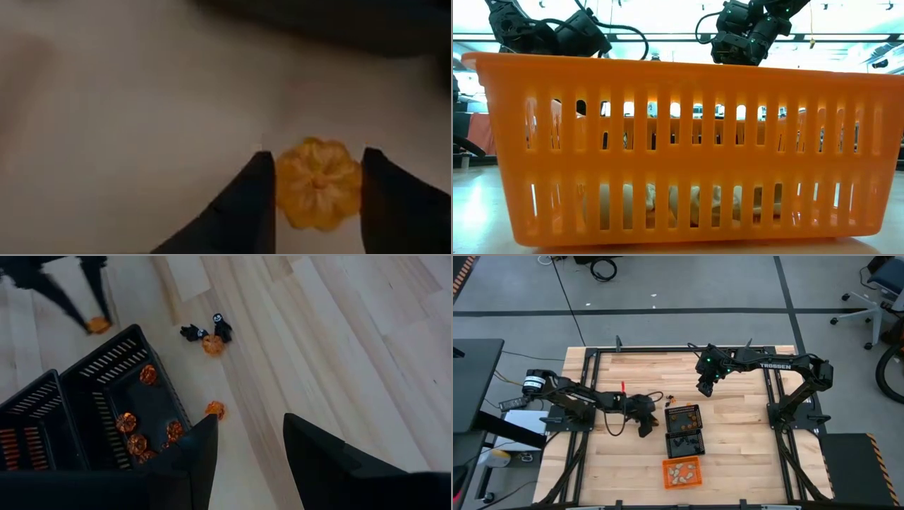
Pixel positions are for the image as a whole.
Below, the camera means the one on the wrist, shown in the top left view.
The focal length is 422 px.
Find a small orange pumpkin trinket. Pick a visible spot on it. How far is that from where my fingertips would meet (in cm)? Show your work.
Where the fingertips would meet: at (324, 174), depth ≈ 11.0 cm
Small orange pumpkin trinket: at (319, 186), depth ≈ 10.4 cm
Forward = object depth - fingertip depth = 10.4 - 11.0 = -0.6 cm
Right of the fingertips ≈ -0.2 cm
Down from the fingertips ≈ 0.2 cm
Distance = sqrt(forward^2 + right^2 + down^2) = sqrt((-0.6)^2 + (-0.2)^2 + 0.2^2) = 0.7 cm
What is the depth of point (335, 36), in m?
0.15
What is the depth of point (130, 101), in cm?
12.9
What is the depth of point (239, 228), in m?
0.07
